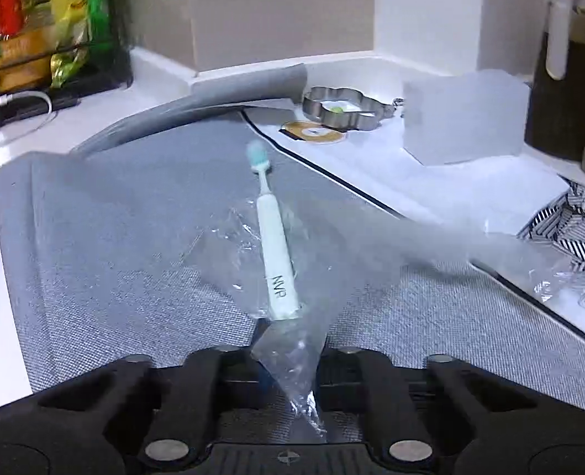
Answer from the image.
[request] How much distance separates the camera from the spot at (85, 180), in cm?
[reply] It's roughly 27.7 cm from the lens.
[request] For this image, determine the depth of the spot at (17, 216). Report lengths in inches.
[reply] 8.8 in from the camera.
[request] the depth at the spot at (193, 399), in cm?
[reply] Depth: 7.3 cm.
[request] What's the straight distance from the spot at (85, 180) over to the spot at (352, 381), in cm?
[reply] Just about 26.2 cm.
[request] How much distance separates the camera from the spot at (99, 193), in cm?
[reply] About 26.2 cm.
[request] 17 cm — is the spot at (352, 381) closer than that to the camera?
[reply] Yes
